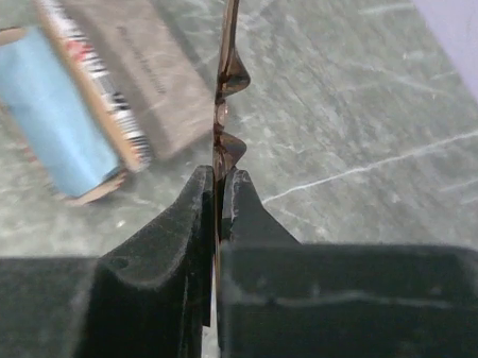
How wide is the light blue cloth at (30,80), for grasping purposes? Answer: I'd put it at 5.2 centimetres.
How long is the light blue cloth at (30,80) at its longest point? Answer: It measures roughly 14.0 centimetres.
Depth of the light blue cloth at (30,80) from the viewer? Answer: Approximately 37.6 centimetres.
